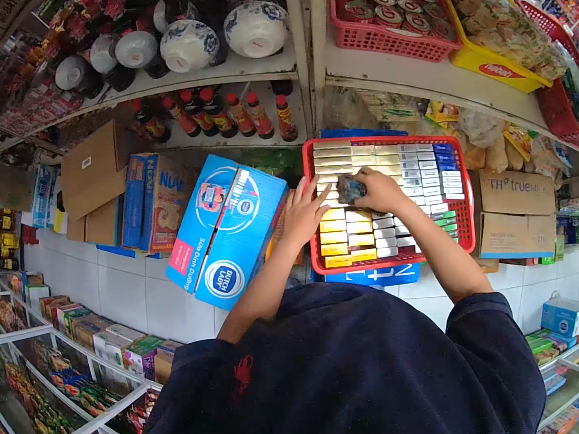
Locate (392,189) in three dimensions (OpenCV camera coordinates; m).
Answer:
(0.184, -0.049, 0.425)

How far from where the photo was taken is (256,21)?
0.945 feet

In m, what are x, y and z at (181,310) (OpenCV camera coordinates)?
(-0.630, 0.548, 1.297)

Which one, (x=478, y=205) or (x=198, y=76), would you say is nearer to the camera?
(x=198, y=76)

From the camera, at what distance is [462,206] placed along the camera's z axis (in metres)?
0.517

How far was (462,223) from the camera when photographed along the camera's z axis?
1.709ft

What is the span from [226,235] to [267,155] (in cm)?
32.1

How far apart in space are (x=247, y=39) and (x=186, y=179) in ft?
2.212

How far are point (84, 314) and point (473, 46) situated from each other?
2.309 m

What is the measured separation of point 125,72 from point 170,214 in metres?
0.429

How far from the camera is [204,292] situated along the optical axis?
68.1 cm

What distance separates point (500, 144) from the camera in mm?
639

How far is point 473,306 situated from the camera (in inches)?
8.81

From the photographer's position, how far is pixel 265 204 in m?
0.698

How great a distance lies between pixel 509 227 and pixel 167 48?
1111 millimetres

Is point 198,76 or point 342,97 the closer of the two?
point 198,76

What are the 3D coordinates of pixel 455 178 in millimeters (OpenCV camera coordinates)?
(389, -89, 492)

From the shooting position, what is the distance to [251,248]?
69.7cm

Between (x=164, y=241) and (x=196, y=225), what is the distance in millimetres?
117

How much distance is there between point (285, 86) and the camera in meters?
0.772
